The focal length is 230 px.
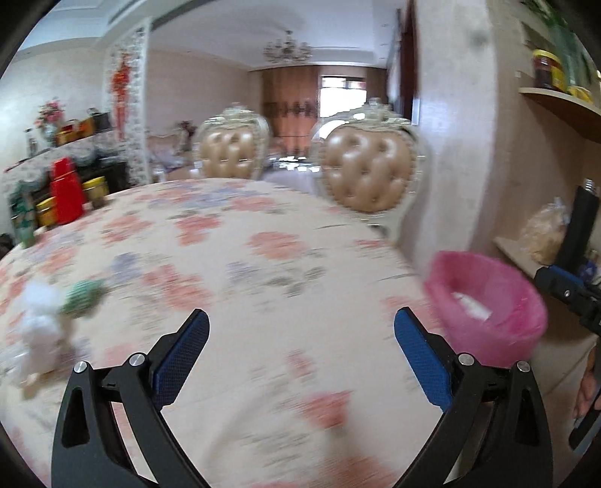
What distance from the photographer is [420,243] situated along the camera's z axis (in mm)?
958

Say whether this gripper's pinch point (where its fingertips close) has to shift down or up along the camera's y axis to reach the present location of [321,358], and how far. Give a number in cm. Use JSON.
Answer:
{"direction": "down", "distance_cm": 7.3}

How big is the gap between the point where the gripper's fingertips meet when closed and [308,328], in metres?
0.12

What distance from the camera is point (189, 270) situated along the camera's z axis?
327mm

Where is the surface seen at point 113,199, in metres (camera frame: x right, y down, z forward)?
(-0.755, -0.192, 0.681)

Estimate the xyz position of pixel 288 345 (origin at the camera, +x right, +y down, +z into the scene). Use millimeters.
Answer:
(-14, 99, 220)

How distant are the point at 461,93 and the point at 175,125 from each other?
3905 mm

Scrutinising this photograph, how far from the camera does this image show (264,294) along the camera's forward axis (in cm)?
28.8

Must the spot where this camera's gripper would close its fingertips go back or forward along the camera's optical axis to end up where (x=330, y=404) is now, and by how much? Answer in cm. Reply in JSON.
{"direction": "forward", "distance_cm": 3.3}

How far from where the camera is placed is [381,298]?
282 mm

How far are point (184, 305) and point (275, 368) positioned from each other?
0.15 meters

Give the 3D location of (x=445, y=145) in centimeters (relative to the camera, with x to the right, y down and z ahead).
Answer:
(52.5, -37.8, 67.1)

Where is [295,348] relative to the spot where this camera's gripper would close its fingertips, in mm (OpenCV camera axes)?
(-7, 66, 87)

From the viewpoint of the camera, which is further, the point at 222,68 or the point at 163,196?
the point at 222,68

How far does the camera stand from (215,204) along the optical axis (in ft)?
1.91

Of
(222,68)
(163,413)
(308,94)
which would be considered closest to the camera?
(163,413)

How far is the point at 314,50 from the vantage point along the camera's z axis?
133.63 inches

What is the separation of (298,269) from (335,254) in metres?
0.07

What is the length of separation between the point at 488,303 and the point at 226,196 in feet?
2.34

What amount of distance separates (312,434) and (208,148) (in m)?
1.47

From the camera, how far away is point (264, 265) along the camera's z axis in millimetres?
343

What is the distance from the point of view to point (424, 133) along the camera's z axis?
0.99 meters

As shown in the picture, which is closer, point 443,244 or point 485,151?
point 485,151

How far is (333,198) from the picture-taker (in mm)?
1050

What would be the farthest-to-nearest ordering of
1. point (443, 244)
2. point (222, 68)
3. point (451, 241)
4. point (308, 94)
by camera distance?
point (308, 94) > point (222, 68) > point (443, 244) > point (451, 241)

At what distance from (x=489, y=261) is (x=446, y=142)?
1.770 ft

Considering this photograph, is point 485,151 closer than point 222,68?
Yes
